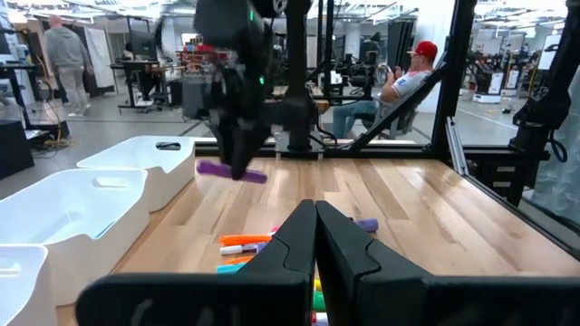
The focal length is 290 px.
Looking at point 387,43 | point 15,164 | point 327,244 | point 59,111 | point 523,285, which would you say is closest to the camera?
point 523,285

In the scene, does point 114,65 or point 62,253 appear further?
point 114,65

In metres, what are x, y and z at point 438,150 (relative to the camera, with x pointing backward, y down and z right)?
(-0.743, -0.039, 0.372)

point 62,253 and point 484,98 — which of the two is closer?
point 62,253

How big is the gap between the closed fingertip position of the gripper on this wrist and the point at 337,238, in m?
0.033

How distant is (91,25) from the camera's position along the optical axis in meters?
4.271

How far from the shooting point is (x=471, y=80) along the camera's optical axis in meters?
4.279

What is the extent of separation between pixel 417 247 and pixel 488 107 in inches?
186.58

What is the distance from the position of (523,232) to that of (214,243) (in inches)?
18.24

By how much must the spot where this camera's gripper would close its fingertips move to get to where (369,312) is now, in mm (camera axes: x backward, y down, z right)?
(54, 9, 5)

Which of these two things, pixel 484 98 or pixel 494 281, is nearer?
pixel 494 281

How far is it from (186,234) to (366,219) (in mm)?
282

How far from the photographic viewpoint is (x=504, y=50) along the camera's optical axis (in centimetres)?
410.2

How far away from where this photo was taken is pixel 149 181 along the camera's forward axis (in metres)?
0.455

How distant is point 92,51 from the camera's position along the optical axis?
4.329m

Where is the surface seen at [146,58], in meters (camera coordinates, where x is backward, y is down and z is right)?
(-4.516, -1.667, -2.253)

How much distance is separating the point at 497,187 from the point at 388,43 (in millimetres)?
3043

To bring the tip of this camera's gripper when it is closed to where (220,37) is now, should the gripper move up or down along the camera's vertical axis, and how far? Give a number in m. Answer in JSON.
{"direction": "up", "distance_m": 0.152}

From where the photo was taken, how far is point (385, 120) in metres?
0.731

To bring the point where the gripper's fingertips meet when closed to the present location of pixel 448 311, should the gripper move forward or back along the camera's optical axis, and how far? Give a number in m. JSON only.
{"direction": "back", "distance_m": 0.073}

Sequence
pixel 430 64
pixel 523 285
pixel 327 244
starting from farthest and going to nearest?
pixel 430 64 → pixel 327 244 → pixel 523 285

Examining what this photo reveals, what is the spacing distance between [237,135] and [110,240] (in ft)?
0.648

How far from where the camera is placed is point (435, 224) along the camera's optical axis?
46.3cm

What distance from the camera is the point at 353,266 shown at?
0.064m

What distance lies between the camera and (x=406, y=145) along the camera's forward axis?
31.28 inches

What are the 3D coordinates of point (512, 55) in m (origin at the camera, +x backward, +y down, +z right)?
(-4.090, -1.554, 3.108)

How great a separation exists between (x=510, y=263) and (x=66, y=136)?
4661 millimetres
